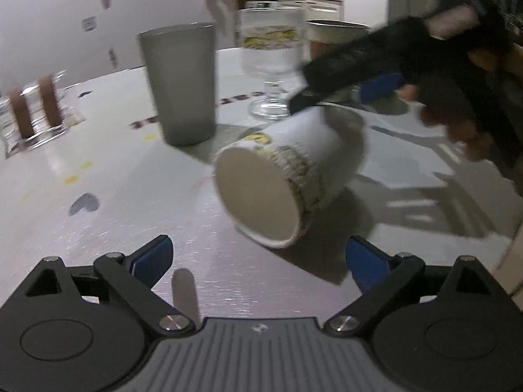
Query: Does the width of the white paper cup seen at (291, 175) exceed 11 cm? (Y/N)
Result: N
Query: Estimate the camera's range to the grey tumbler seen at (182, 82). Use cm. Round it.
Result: About 24 cm.
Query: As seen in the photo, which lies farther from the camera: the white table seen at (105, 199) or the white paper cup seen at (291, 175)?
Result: The white table lies farther out.
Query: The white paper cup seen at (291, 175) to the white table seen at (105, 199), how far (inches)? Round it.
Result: roughly 6 in
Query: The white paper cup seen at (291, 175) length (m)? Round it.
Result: Maybe 0.09 m.
